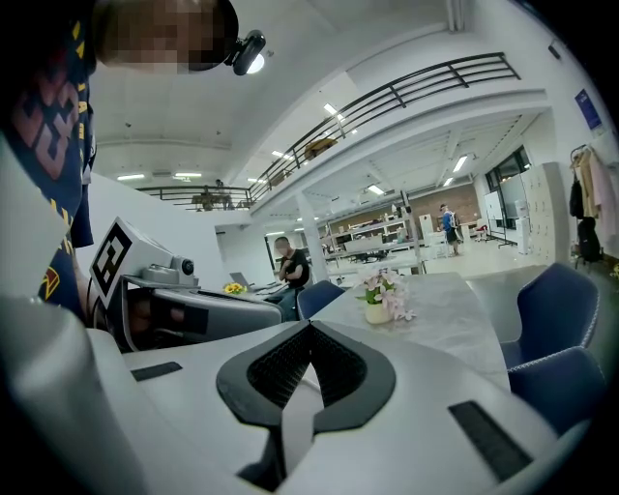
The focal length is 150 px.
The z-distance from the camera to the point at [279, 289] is 1.3m.
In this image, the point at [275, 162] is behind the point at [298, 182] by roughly 0.6m.
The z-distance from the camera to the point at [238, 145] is 4.4m.
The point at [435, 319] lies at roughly 0.4m from the camera.
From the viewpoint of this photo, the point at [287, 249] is 1.9m away.
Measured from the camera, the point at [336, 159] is 2.5m away.
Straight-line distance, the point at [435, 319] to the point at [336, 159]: 2.8m.
